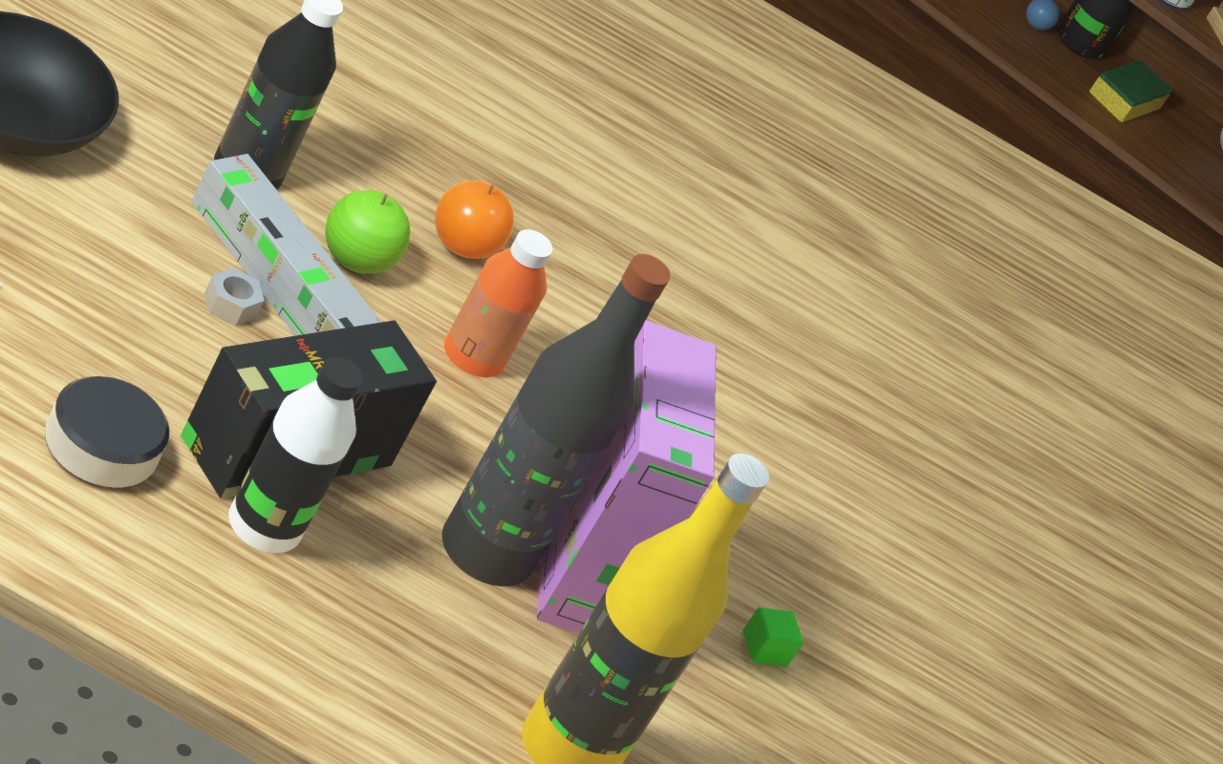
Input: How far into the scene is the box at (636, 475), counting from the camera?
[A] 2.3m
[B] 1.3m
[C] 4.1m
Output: [A]
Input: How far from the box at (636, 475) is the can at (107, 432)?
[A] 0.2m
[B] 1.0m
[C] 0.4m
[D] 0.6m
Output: [C]
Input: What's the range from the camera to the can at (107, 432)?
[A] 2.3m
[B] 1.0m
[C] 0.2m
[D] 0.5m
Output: [A]
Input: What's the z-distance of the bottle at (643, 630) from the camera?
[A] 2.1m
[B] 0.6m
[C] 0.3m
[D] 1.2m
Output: [A]
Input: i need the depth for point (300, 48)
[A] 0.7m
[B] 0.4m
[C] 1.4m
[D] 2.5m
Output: [D]
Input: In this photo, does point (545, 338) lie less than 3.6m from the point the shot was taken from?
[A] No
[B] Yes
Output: [B]
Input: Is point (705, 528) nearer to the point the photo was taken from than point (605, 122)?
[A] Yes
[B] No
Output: [A]
